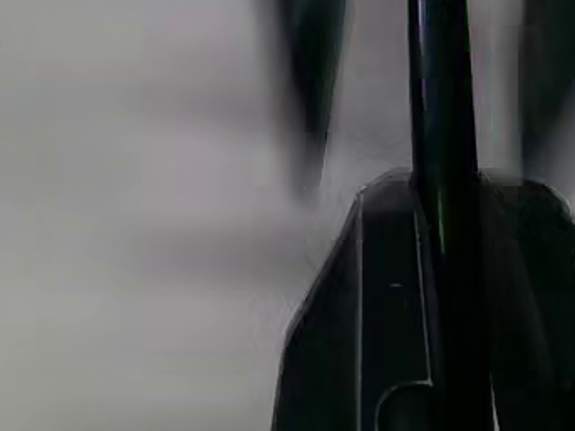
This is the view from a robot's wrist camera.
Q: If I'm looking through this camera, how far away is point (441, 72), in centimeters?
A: 9.1 cm.
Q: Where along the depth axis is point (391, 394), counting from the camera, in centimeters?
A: 6.0 cm.
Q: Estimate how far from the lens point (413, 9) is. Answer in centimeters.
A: 9.5 cm.
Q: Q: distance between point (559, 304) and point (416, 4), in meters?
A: 0.051 m.
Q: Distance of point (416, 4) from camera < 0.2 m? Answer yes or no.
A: Yes.
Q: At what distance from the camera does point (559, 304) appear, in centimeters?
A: 6.2 cm.
